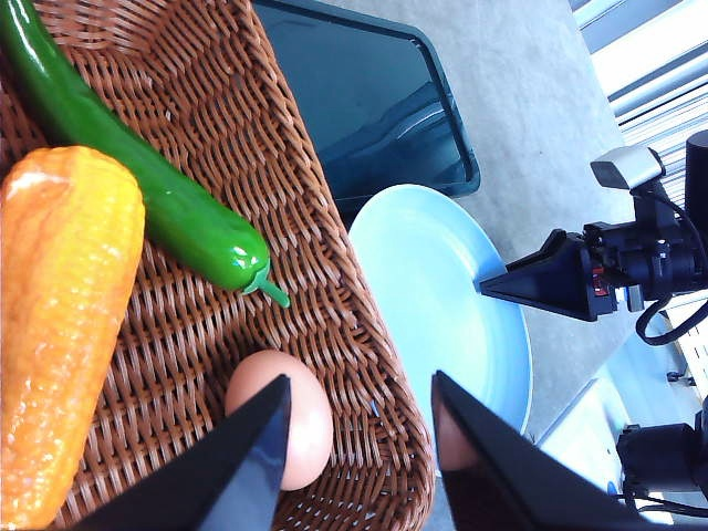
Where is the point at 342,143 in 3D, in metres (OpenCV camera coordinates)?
(-0.019, -0.088, 0.362)

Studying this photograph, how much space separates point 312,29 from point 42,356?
0.31m

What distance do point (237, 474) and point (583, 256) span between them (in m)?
0.34

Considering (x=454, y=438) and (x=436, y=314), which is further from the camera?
(x=436, y=314)

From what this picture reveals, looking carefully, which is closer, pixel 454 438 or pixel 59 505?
pixel 454 438

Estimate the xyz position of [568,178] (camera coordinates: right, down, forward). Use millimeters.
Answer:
(262, -113, 661)

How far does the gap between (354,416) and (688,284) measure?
9.98 inches

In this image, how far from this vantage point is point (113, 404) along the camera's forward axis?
0.667ft

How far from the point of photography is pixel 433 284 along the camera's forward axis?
388 millimetres

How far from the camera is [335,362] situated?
0.25 meters

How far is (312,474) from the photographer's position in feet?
0.71

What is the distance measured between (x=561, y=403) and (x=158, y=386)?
1.254ft

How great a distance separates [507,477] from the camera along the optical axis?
79 millimetres

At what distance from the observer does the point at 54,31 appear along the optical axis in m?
0.23

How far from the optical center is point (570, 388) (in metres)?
0.49

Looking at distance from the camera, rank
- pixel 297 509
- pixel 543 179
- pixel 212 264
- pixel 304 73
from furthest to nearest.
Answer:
1. pixel 543 179
2. pixel 304 73
3. pixel 297 509
4. pixel 212 264

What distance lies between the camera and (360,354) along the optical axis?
24.5 cm
